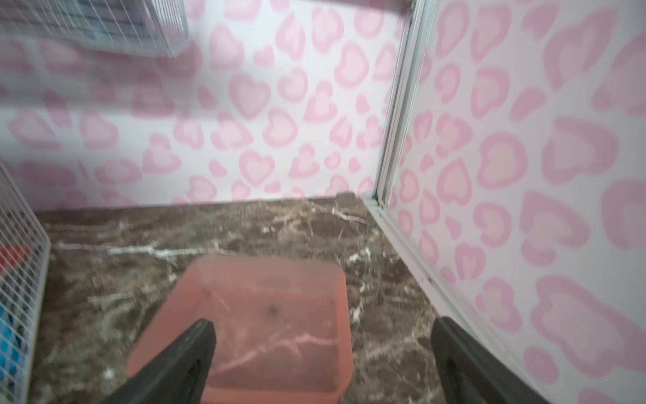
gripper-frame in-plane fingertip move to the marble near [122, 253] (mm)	left by 292 and down by 120
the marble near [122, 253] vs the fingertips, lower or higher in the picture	higher
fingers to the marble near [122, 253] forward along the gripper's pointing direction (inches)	7.8
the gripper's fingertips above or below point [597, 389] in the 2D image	above
